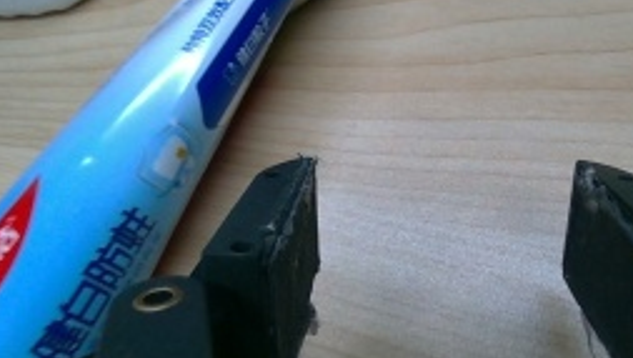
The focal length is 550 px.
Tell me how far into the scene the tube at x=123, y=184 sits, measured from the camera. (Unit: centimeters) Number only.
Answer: 11.6
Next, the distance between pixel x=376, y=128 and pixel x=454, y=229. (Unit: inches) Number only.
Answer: 1.5
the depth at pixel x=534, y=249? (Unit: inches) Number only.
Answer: 4.7
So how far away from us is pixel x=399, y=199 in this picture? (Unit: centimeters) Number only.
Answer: 13.7
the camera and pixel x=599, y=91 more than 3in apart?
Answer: yes
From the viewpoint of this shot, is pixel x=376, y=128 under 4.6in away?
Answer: no
